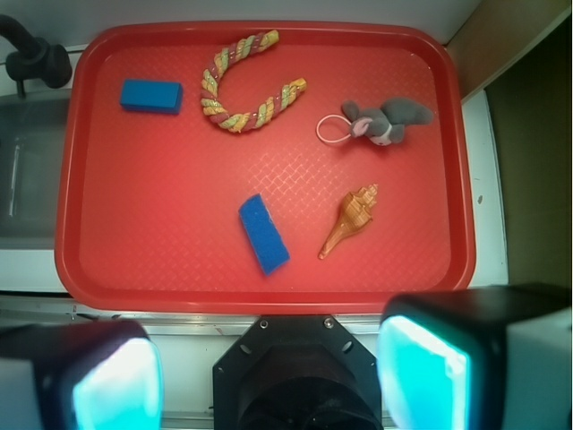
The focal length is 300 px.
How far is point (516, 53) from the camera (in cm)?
23.0
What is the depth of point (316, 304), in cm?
26.9
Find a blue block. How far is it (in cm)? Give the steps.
Location: (152, 96)
Endpoints: (120, 93), (181, 98)
Size in pixels = sqrt((181 - 120)^2 + (98 - 93)^2) = 61 px
Real size: about 6.4 cm
Depth = focal length * real size / size in pixels = 300 * 6.4 / 61 = 31.5 cm
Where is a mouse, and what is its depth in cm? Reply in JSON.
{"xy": [382, 122], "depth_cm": 26.1}
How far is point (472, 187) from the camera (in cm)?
29.9
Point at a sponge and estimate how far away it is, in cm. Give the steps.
Location: (264, 234)
Endpoints: (245, 202), (278, 267)
Size in pixels = sqrt((278 - 245)^2 + (267 - 202)^2) = 73 px
Real size: about 6.7 cm
Depth = focal length * real size / size in pixels = 300 * 6.7 / 73 = 27.5 cm
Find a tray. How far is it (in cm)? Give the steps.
Location: (171, 260)
Endpoints: (63, 167), (466, 167)
Size in pixels = 466 - 63 = 403 px
Real size: about 40.3 cm
Depth = focal length * real size / size in pixels = 300 * 40.3 / 403 = 30.0 cm
